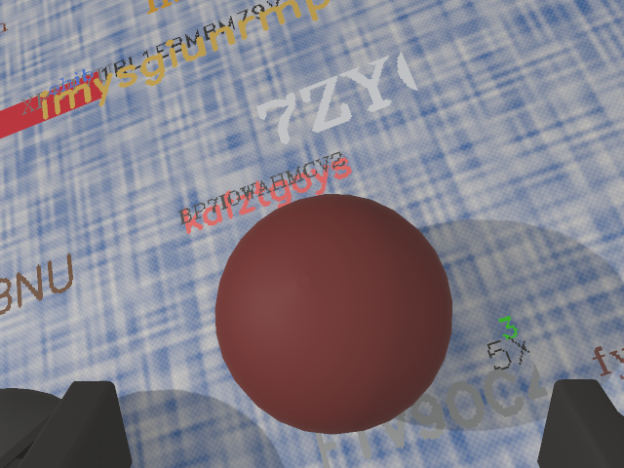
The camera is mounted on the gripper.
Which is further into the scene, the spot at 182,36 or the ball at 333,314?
The spot at 182,36.
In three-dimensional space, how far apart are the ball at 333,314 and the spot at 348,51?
14.0 cm.
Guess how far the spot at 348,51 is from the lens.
22.3 cm.
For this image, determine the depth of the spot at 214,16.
24.7 cm.
